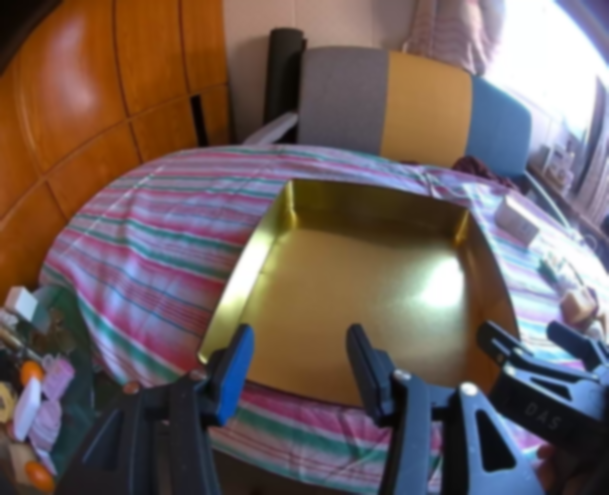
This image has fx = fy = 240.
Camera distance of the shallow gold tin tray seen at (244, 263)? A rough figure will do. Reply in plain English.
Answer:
The camera is 9 inches from the shallow gold tin tray seen at (244, 263).
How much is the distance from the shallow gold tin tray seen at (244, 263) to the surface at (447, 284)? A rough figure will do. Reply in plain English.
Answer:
Somewhere around 9 inches.
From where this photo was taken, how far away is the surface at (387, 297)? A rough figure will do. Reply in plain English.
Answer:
The surface at (387, 297) sits about 10 inches away.
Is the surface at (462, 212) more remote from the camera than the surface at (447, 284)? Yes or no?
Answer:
yes
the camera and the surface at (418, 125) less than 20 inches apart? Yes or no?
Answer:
no
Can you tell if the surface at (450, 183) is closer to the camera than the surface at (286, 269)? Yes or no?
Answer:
no
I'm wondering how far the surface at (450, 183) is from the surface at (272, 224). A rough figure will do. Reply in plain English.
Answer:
Around 17 inches.
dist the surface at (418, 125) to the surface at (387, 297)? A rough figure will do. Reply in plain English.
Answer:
It's about 35 inches.
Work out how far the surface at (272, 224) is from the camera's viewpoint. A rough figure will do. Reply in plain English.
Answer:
11 inches from the camera.
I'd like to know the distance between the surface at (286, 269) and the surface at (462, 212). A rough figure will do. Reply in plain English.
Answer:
That's roughly 10 inches.
